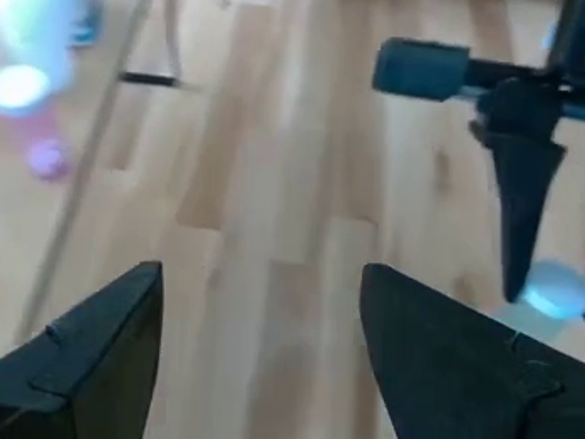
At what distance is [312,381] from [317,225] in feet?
0.417

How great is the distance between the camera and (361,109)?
0.526m

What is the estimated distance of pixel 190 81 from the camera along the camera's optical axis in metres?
0.524

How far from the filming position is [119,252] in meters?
0.424

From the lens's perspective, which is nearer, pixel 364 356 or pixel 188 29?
pixel 364 356

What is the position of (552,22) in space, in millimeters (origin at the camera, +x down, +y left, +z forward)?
(-214, -279, 615)

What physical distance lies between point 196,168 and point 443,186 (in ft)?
0.704

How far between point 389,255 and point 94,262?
23.5 centimetres

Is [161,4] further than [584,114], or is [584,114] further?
[161,4]

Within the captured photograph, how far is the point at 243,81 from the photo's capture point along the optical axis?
0.530 m

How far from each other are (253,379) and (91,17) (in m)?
0.267

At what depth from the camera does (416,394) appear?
0.087 m

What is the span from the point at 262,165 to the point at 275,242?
0.254 ft

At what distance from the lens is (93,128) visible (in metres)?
0.302

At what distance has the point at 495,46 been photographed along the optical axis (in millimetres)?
588

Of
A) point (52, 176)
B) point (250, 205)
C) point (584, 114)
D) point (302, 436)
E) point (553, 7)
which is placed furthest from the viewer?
point (553, 7)

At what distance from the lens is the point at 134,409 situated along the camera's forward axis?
0.082 m

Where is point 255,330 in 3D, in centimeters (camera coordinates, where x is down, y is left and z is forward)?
(8.2, 2.8, 40.4)

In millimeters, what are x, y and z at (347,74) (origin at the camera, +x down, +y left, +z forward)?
(-145, -54, 548)

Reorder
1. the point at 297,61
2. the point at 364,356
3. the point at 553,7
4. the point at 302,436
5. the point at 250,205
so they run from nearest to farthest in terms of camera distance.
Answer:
1. the point at 302,436
2. the point at 364,356
3. the point at 250,205
4. the point at 297,61
5. the point at 553,7

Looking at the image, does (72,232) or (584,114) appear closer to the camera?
(584,114)

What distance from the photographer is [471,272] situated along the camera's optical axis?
0.448 meters

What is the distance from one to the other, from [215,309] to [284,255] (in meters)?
0.070
